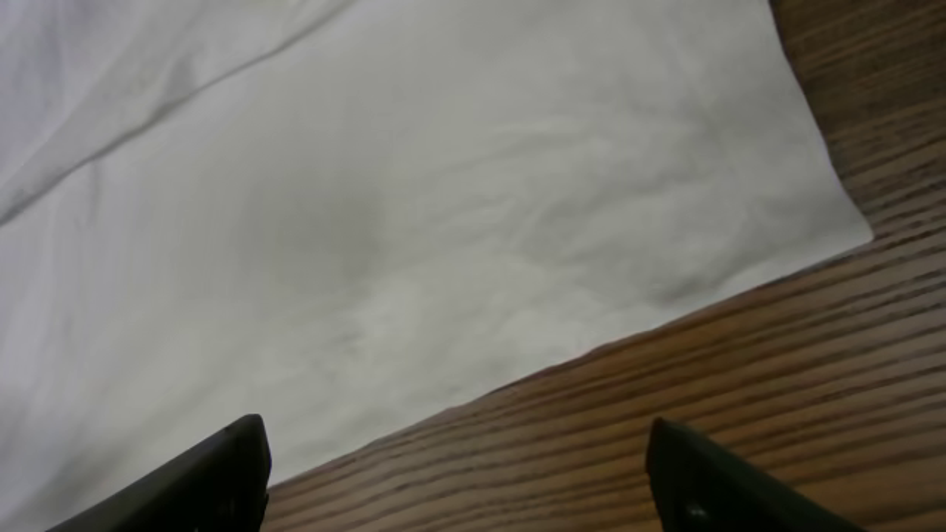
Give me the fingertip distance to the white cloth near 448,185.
97 mm
